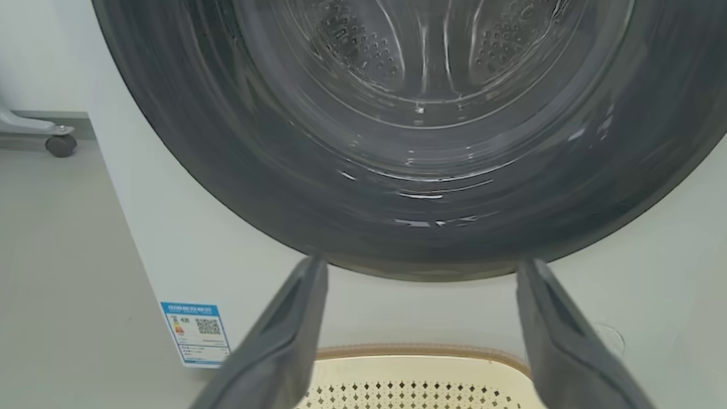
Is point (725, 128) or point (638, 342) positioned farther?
point (638, 342)

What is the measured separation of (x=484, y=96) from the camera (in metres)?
0.42

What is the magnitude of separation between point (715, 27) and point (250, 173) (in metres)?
0.36

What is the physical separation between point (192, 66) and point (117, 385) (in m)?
0.45

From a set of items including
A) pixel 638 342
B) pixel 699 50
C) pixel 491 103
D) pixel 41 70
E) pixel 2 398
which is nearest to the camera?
pixel 699 50

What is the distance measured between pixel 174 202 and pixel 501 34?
332mm

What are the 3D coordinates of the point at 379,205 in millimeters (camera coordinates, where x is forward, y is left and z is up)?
(429, -14, -2)

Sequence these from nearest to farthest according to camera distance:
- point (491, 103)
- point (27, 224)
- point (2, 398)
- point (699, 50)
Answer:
point (699, 50) → point (491, 103) → point (2, 398) → point (27, 224)

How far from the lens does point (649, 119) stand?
1.139ft

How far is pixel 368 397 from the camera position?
0.52 m

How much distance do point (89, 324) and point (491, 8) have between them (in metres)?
0.68

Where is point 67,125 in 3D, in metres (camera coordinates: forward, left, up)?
(1.239, 0.696, 0.188)

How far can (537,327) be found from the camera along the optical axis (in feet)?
0.28

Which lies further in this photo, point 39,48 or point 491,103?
point 39,48

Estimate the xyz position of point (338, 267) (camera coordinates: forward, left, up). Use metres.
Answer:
(0.501, 0.025, -0.064)

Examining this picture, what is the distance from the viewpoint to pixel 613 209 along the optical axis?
380mm

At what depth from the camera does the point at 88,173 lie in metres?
1.12

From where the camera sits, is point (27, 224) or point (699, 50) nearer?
point (699, 50)

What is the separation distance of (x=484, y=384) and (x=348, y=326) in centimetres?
15.7

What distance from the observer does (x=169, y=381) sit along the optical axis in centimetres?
64.2

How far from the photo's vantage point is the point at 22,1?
42.41 inches

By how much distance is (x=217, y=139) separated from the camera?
416 millimetres

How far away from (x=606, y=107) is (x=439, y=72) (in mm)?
140
